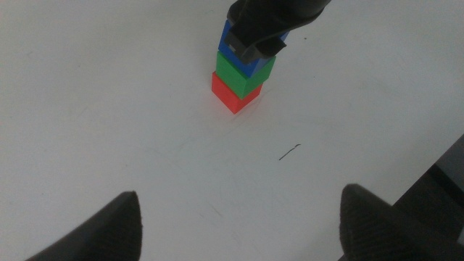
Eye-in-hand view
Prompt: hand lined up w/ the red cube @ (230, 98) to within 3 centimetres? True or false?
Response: False.

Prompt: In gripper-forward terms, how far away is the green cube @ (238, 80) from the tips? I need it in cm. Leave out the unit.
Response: 26.3

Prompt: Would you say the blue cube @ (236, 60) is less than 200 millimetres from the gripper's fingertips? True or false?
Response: False.

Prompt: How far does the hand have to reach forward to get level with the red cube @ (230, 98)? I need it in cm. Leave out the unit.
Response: 31.1

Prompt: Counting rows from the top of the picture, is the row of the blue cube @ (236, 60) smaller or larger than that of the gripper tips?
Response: Smaller.

